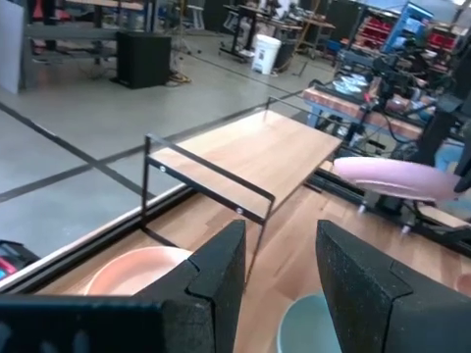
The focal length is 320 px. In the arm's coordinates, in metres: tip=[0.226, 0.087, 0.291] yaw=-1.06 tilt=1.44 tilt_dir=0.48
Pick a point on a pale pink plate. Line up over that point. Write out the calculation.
Pale pink plate: pixel (409, 180)
Spot straight below the gripper: below the picture
Error right in the picture ≈ 0.217 m
Error up in the picture ≈ 0.282 m
Picture right, in the arm's axes = (cos(yaw), sin(yaw)) = (cos(-1.06), sin(-1.06)) = (0.489, -0.872)
Picture up, in the arm's axes = (-sin(yaw), cos(yaw)) = (0.872, 0.489)
Move = error right × picture right + error up × picture up = 0.217 × (0.489, -0.872) + 0.282 × (0.872, 0.489) = (0.352, -0.051) m
Target = tip + move = (0.226, 0.087) + (0.352, -0.051) = (0.578, 0.036) m
Distance to move = √(0.352² + (-0.051)²) = 0.356 m
Lined up to begin with (within 0.02 m)? 0.356 ≥ 0.02, so no
